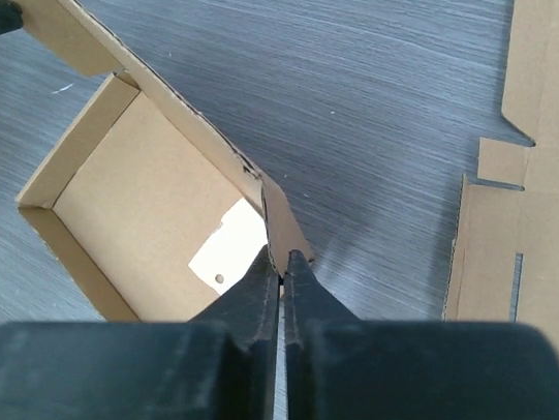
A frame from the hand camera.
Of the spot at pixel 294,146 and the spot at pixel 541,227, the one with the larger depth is the spot at pixel 294,146.
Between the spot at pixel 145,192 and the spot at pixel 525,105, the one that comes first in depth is the spot at pixel 525,105.
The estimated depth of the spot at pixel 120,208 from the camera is 0.334 m.
